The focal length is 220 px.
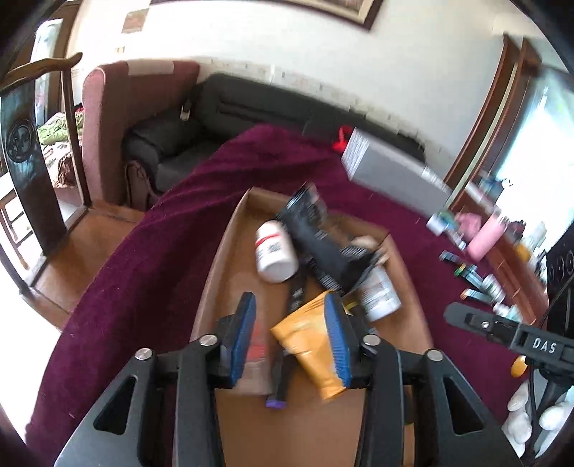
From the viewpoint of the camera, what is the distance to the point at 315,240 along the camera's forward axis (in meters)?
0.207

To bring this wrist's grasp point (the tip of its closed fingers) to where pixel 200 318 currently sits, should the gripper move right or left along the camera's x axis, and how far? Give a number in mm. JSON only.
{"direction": "left", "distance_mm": 56}

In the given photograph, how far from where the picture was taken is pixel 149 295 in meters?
0.151

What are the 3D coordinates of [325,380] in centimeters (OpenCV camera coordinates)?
(2.6, 9.5, 13.0)

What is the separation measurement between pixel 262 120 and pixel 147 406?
4.894 ft

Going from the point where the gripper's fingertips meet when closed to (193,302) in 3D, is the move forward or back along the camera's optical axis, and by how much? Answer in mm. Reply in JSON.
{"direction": "forward", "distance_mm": 37}

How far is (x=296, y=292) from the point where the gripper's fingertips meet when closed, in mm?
63

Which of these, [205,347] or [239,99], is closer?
[205,347]

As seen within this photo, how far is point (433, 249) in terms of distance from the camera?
0.405 meters

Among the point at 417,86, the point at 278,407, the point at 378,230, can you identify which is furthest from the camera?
the point at 417,86

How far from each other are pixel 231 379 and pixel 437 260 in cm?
45.1

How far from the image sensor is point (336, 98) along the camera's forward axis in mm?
1352

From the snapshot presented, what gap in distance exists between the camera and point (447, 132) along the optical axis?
1.351 metres

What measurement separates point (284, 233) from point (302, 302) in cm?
7.1

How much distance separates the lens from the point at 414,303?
0.207 m

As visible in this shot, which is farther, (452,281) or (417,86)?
(417,86)

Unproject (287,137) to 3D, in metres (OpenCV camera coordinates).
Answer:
(-0.003, -0.302, 0.577)

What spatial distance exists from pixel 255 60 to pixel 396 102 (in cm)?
110.1

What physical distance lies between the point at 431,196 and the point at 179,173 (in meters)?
1.030

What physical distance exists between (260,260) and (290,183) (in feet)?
0.711

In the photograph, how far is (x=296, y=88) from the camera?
133.1 centimetres

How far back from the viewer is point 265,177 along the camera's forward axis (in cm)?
34.3

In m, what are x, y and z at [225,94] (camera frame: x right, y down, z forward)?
(-0.412, -0.984, 1.180)

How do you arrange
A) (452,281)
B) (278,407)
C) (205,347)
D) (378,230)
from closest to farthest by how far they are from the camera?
(205,347), (278,407), (378,230), (452,281)

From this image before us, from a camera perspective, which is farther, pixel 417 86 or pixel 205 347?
pixel 417 86

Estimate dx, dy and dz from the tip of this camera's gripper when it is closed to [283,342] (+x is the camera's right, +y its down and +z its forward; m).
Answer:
(-0.003, 0.039, 0.023)

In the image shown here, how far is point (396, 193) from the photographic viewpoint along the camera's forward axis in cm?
49.6
